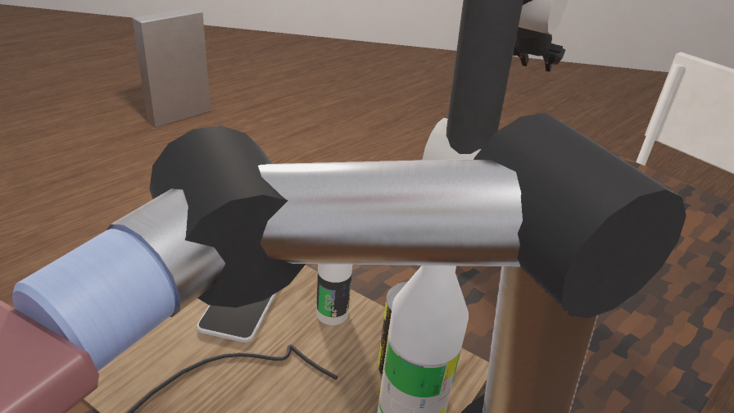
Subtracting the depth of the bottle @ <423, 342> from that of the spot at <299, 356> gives 20.1 cm.
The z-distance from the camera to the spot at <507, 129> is 34.9 cm.
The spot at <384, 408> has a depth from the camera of 64.1 cm.
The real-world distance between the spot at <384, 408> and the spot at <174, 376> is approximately 26.3 cm.
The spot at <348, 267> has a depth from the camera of 76.6 cm.
